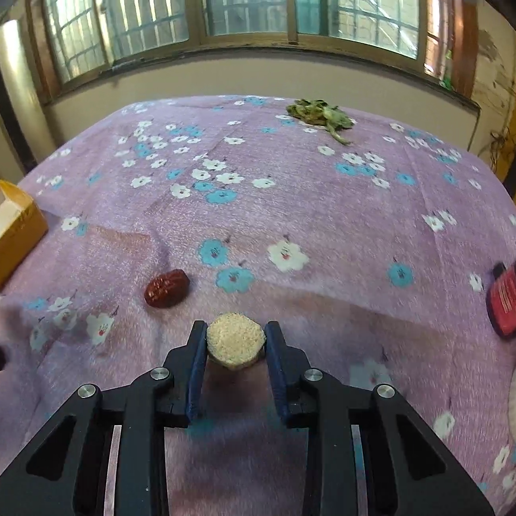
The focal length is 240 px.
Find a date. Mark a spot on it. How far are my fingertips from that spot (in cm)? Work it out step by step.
Where the fingertips would meet: at (235, 332), depth ≈ 12.9 cm
Date: at (168, 289), depth ≈ 13.7 cm
Forward = object depth - fingertip depth = 13.7 - 12.9 = 0.8 cm
Right of the fingertips ≈ -3.9 cm
Down from the fingertips ≈ -2.3 cm
Straight-line distance = sqrt(forward^2 + right^2 + down^2) = sqrt(0.8^2 + (-3.9)^2 + (-2.3)^2) = 4.6 cm
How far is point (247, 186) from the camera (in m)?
0.21
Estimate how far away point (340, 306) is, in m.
0.14
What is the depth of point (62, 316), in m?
0.14
